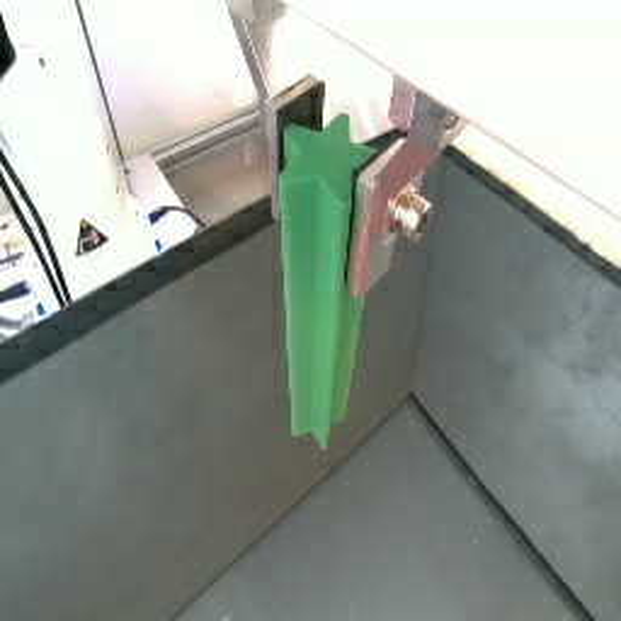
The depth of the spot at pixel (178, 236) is 0.56 m.
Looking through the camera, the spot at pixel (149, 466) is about 0.33 m away.
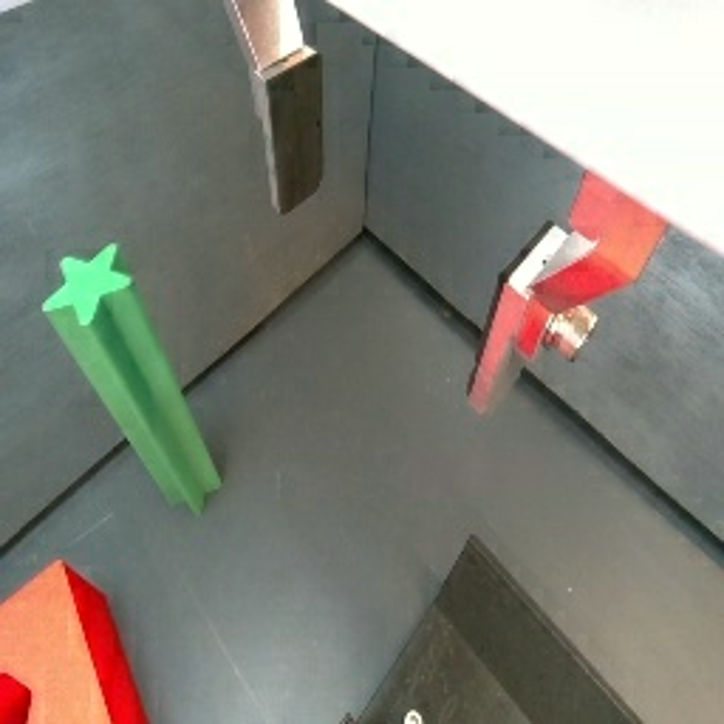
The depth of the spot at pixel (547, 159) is 0.32 m.
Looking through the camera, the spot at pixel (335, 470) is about 0.31 m away.
